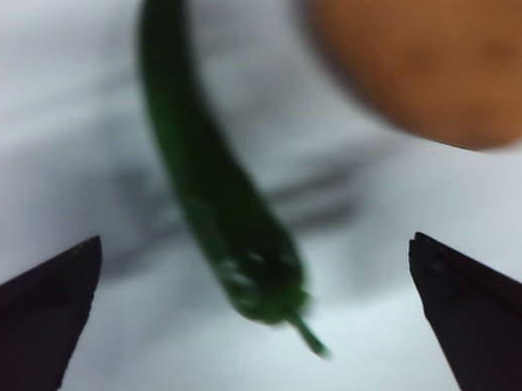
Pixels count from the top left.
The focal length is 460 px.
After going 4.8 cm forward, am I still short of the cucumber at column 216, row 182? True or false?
false
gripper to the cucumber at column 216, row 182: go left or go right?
Left, I think.
